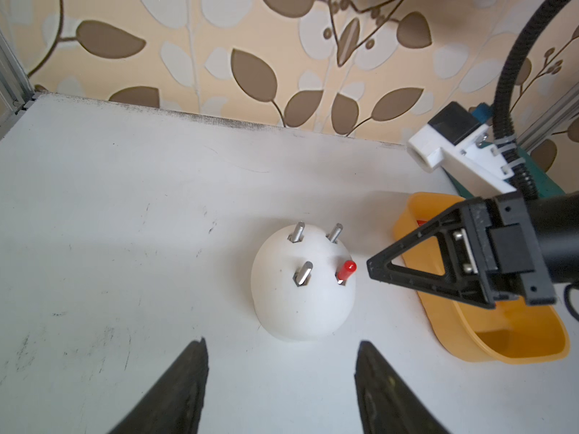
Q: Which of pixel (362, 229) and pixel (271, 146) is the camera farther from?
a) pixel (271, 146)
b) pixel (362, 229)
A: a
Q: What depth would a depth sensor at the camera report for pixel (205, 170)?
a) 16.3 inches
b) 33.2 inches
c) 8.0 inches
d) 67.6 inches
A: a
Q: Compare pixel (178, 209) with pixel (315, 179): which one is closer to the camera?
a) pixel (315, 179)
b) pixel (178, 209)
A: b
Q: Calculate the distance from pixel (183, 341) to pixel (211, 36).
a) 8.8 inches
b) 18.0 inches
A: b
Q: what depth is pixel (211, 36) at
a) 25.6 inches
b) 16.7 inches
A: b
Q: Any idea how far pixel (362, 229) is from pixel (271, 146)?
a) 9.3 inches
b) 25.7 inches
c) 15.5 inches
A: a
